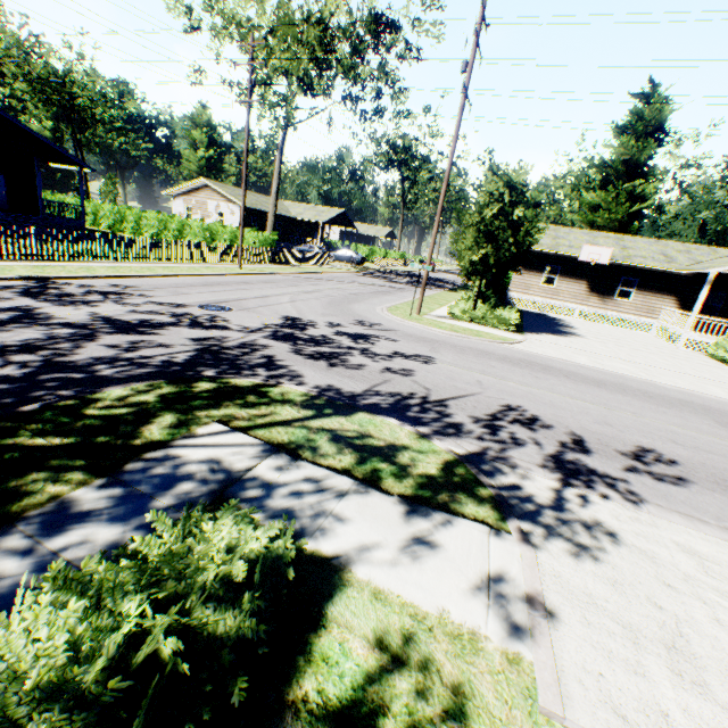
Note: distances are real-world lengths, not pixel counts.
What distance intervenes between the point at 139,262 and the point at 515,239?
18.4m

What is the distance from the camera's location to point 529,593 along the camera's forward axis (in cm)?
341

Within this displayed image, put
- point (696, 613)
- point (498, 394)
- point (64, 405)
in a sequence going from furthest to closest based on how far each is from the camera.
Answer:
1. point (498, 394)
2. point (64, 405)
3. point (696, 613)

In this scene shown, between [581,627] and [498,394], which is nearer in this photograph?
[581,627]

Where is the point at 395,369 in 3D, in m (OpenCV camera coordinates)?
(0.80, 0.13, 9.32)

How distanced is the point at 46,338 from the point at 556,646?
9.67 meters

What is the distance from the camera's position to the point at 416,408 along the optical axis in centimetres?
714

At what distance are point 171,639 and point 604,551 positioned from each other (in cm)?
443

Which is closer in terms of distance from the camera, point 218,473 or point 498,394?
point 218,473

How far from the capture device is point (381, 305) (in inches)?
742

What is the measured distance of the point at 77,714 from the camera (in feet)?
5.43

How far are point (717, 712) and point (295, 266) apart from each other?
3019 centimetres

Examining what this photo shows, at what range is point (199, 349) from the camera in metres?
8.26

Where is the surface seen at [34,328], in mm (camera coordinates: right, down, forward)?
(-7124, -775, 7875)

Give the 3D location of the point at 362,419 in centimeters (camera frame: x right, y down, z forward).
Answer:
(-3, 94, 617)

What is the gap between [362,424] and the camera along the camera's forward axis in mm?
5980

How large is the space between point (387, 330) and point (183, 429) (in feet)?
30.2

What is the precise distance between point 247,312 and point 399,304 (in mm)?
9280

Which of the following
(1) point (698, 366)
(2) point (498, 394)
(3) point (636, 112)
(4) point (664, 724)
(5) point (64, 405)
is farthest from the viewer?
(3) point (636, 112)

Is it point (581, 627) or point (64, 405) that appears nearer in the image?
point (581, 627)

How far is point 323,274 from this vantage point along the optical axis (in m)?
28.6

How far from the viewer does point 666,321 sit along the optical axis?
2531 centimetres

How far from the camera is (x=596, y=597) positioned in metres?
3.54
